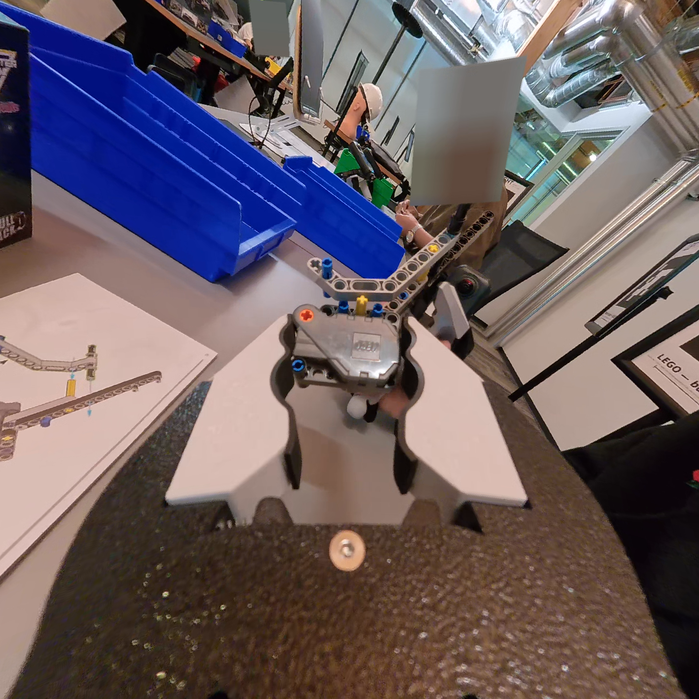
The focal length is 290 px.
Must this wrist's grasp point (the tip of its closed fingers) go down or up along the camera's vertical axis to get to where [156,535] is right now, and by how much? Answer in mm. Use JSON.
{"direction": "down", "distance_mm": 50}

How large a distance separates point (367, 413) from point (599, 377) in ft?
10.203

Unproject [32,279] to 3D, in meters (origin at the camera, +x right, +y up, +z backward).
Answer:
(-0.237, 0.052, -0.220)

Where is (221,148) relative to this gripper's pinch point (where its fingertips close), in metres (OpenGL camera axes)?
(-0.185, 0.277, -0.272)

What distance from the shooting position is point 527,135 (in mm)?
4910

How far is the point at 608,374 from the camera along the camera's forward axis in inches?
98.08

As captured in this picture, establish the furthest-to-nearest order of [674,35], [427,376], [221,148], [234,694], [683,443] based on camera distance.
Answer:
[674,35]
[221,148]
[683,443]
[427,376]
[234,694]

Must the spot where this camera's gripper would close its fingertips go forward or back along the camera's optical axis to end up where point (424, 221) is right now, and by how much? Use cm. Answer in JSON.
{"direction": "forward", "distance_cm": 112.4}

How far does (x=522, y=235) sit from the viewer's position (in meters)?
1.283

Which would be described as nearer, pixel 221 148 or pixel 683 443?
pixel 683 443

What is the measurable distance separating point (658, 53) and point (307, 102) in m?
3.145

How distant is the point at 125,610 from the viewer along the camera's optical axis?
1.72 inches

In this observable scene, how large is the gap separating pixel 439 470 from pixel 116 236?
37.4 cm

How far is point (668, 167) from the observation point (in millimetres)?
2887

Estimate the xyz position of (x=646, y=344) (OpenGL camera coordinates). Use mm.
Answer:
(596, 11, -588)

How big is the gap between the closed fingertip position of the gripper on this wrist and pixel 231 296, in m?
0.233

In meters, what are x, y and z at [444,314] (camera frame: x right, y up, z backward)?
(0.065, 0.024, -0.199)

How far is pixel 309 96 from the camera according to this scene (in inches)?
35.65

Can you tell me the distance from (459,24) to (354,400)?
6.465 metres

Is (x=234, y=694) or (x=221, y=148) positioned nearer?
(x=234, y=694)

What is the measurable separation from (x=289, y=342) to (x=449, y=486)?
81mm

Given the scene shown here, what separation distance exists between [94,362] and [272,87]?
4671 millimetres

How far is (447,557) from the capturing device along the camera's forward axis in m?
0.049

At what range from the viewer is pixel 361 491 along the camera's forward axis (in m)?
0.259

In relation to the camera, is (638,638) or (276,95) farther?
(276,95)

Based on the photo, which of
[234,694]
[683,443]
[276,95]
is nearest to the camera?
[234,694]

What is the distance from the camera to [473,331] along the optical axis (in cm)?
390.0
